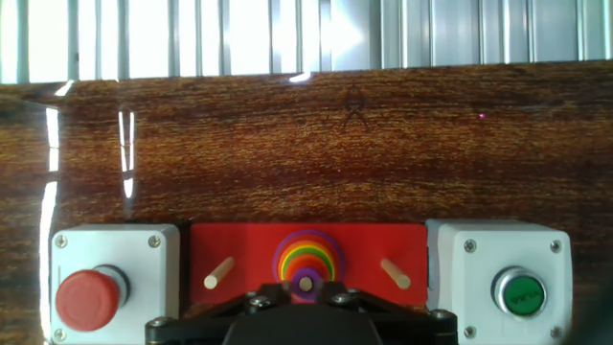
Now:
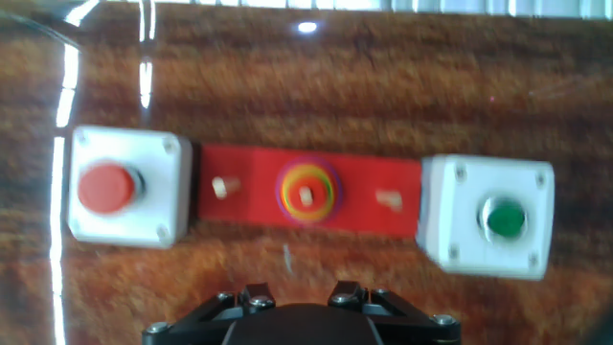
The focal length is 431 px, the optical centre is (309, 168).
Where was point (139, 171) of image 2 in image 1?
[123, 272]
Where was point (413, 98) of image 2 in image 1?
[410, 156]
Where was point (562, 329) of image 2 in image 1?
out of view
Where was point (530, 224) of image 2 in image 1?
[548, 296]
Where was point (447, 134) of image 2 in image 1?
[450, 191]
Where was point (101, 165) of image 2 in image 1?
[81, 273]
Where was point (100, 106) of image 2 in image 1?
[80, 192]
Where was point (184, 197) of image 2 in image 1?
[175, 290]
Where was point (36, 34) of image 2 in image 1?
[9, 123]
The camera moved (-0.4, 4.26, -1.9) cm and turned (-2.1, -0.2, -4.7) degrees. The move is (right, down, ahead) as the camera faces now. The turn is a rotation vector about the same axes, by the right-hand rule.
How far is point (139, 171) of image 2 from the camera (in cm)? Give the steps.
Match in image 1: (123, 272)
Lens distortion: small
Without the rotation = (123, 272) rotated by (2.1, 0.2, 4.7) degrees = (119, 240)
Disparity in y = 240 - 171 = 69 px
Pixels from centre = 240 - 168 = 72 px
Depth = (focal length * move down - pixels from centre * move ahead) / disparity = (431 * 4.26 - 72 * (-1.9)) / 69 = (1836.06 - (-136.8)) / 69 = 1972.86 / 69 = 28.6 cm
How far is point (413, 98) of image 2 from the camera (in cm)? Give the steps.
Match in image 1: (410, 156)
Lens distortion: small
Without the rotation = (410, 156) rotated by (2.1, 0.2, 4.7) degrees = (413, 149)
Disparity in y = 149 - 98 = 51 px
Pixels from centre = 149 - 168 = -19 px
Depth = (focal length * move down - pixels from centre * move ahead) / disparity = (431 * 4.26 - (-19) * (-1.9)) / 51 = (1836.06 - 36.1) / 51 = 1799.96 / 51 = 35.3 cm
